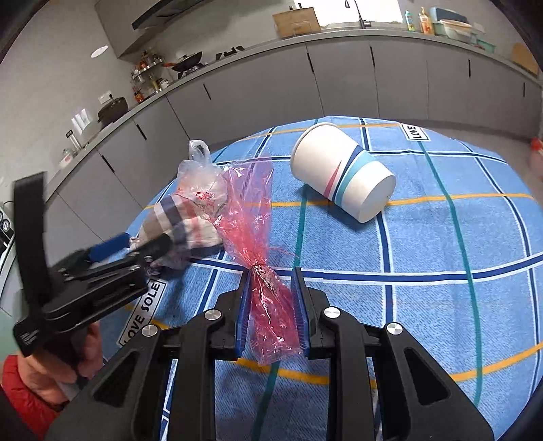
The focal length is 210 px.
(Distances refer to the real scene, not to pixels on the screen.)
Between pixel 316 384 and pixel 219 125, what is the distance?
6.127 ft

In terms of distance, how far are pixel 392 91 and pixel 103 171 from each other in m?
2.02

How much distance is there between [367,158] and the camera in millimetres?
154

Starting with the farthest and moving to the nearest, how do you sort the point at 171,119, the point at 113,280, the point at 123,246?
the point at 171,119, the point at 123,246, the point at 113,280

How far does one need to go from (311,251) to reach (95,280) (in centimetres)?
16.9

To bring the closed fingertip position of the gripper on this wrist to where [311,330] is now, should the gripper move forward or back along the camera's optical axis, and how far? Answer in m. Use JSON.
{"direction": "back", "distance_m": 0.058}

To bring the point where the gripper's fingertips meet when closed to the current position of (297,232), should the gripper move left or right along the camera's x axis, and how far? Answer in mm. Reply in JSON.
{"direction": "right", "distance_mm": 26}

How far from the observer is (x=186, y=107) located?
153.0 centimetres

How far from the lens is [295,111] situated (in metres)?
1.42

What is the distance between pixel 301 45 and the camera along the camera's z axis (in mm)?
990

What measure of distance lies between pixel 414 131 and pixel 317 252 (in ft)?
0.78

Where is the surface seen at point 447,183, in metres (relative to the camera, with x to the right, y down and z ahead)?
(0.187, -0.041, 0.158)

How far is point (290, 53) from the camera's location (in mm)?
1054

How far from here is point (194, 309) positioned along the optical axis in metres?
0.17

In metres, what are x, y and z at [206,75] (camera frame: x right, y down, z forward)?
(-0.481, -1.138, 1.274)

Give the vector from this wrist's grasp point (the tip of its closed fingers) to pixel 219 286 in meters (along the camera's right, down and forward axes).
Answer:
(-0.046, 0.021, 0.053)

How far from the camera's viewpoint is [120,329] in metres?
0.17

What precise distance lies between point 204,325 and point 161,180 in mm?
1720

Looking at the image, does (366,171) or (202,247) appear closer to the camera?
(366,171)

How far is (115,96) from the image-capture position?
1397 millimetres

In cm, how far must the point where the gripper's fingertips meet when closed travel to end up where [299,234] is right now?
7.4

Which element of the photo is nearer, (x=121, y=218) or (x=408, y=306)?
(x=408, y=306)

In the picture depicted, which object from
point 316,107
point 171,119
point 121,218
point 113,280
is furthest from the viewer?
point 171,119

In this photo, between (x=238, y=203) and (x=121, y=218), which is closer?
(x=238, y=203)

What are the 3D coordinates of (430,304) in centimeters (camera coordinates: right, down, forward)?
(11.7, 5.9, 10.9)

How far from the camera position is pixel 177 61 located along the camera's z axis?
4.421 ft
